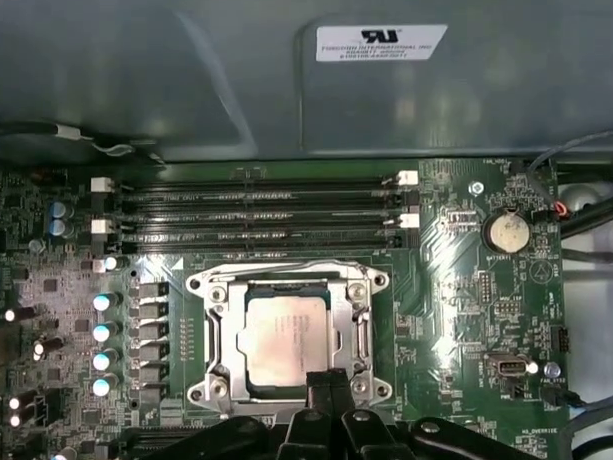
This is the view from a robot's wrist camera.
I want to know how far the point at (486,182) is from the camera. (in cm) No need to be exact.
21
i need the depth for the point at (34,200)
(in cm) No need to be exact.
20
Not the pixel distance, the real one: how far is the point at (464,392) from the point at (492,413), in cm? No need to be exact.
2
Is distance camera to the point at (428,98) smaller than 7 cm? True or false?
false
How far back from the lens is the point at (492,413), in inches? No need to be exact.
8
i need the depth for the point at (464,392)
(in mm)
200
